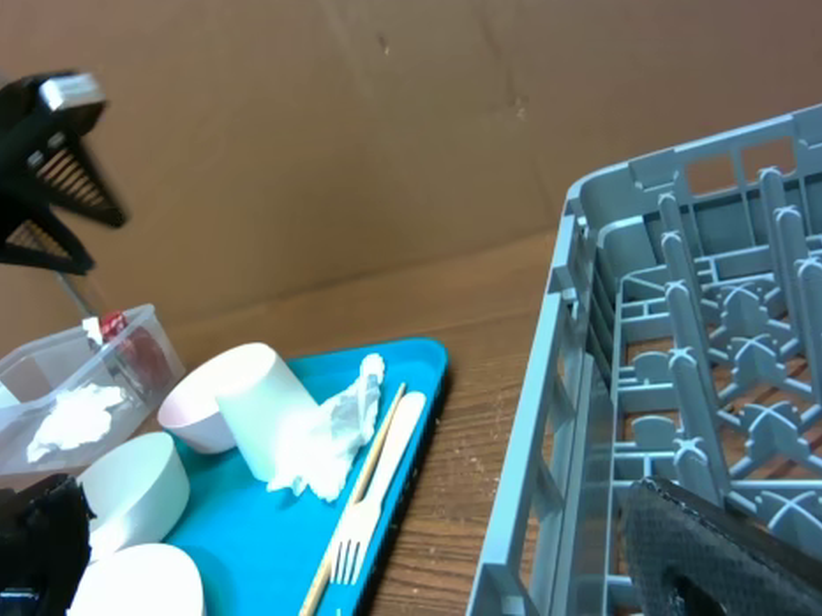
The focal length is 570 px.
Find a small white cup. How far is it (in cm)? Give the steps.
Pixel: (263, 396)
Opposite edges: (228, 426), (304, 388)
Span in pixels = sqrt((304 - 228)^2 + (426 - 388)^2) = 85 px
True span: about 6.3 cm
Depth = focal length * true span / span in pixels = 570 * 6.3 / 85 = 42.2 cm
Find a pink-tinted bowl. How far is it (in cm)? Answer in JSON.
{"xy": [189, 415], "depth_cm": 50.3}
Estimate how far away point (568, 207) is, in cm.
38.6
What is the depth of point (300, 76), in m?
0.623
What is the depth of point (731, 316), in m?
0.340
